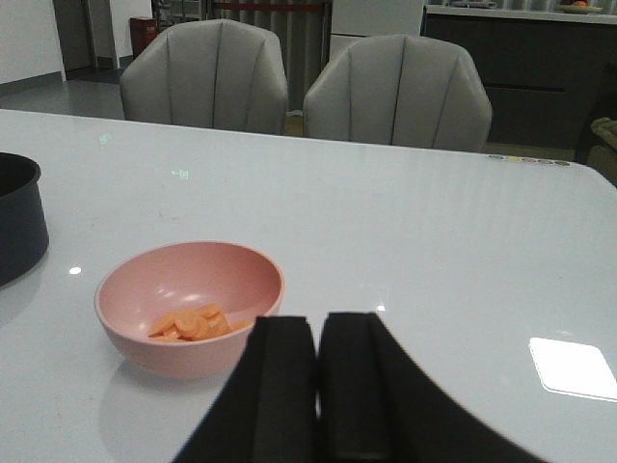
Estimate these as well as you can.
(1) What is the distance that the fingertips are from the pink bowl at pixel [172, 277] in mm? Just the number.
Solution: 315
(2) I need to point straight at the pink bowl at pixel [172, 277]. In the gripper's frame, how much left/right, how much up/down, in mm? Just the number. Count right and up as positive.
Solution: [-120, -118]
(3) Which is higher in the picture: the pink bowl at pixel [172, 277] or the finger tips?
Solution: the pink bowl at pixel [172, 277]
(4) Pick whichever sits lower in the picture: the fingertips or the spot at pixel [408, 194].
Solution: the fingertips
